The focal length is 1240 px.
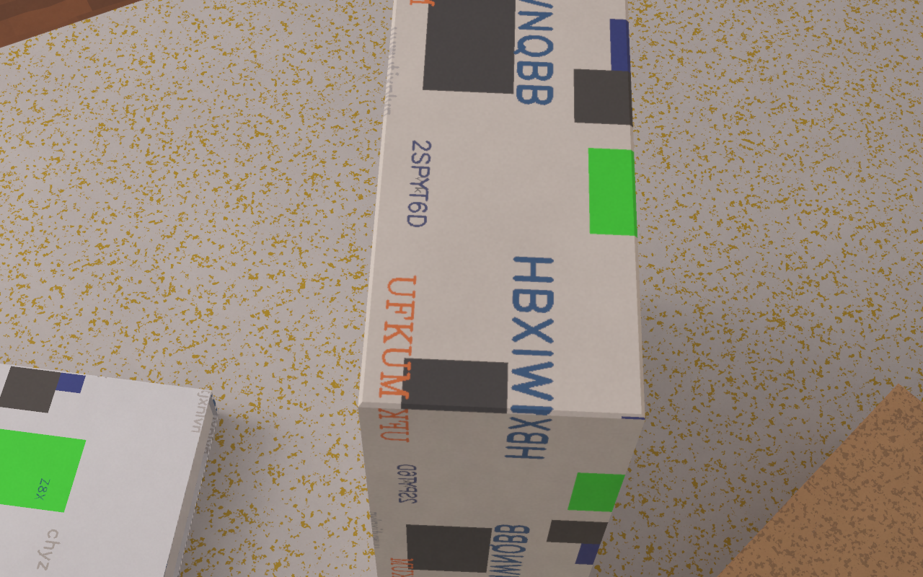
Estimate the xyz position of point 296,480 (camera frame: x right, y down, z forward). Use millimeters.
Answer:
(-73, 84, 545)

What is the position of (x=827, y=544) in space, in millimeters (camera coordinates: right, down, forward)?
(140, 98, 474)

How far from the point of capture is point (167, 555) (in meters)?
0.502

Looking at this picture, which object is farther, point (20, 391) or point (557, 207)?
point (20, 391)

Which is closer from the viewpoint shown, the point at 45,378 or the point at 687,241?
the point at 45,378

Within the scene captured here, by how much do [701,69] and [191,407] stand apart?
32.8cm

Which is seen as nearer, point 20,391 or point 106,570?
point 106,570

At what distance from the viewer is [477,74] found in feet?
0.930

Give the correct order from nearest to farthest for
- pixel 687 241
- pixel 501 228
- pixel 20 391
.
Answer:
1. pixel 501 228
2. pixel 20 391
3. pixel 687 241

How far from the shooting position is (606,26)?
0.957 ft

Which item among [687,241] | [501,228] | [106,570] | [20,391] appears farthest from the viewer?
[687,241]

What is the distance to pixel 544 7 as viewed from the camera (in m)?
0.294

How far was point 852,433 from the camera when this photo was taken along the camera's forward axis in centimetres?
49.8

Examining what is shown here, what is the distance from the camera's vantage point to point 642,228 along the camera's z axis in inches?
24.28

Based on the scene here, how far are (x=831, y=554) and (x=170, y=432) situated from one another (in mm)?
274

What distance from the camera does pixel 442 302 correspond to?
0.253 m

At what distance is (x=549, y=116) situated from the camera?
0.911ft

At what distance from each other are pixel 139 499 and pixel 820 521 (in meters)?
0.274

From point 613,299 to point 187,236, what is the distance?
0.392 metres

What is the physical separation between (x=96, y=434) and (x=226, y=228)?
130mm

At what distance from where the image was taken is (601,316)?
0.826 feet

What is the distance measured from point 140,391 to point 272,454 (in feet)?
0.209

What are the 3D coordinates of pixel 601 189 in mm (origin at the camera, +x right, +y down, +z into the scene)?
(30, -21, 268)
